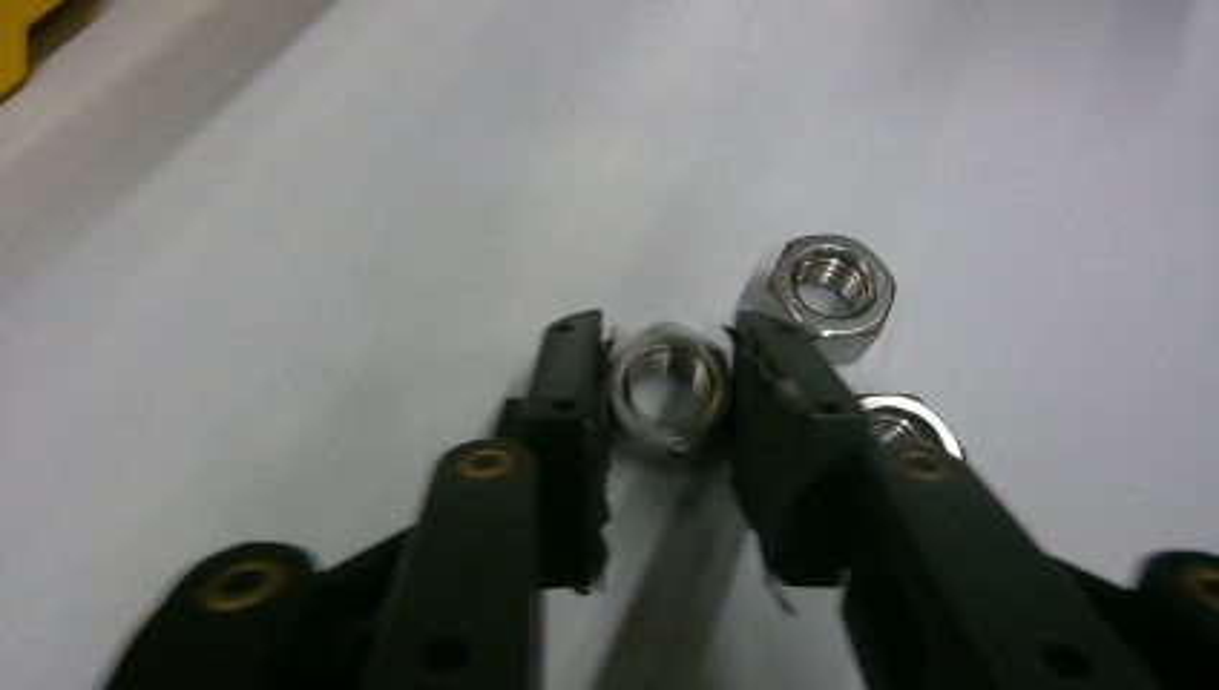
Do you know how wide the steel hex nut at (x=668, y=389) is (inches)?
I'd put it at 0.7 in.
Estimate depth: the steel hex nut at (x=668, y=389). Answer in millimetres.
102 mm or so.
